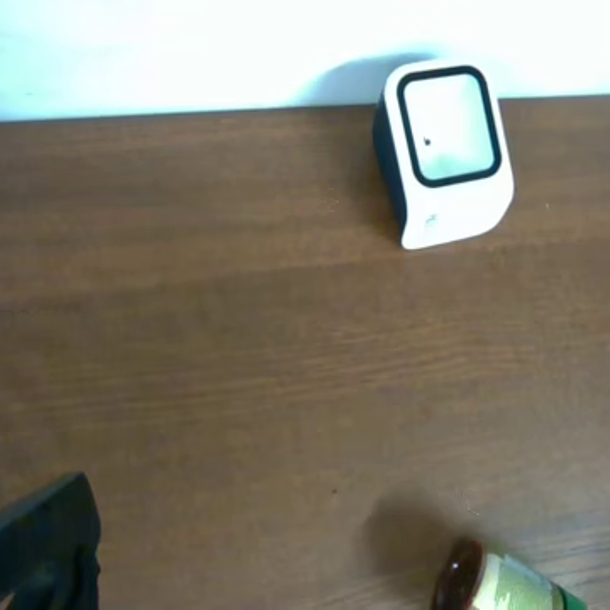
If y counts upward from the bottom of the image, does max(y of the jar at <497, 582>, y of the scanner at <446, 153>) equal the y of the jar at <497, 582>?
No.
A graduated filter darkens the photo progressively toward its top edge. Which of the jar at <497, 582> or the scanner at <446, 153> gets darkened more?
The scanner.
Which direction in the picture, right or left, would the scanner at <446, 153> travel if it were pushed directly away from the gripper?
Right.
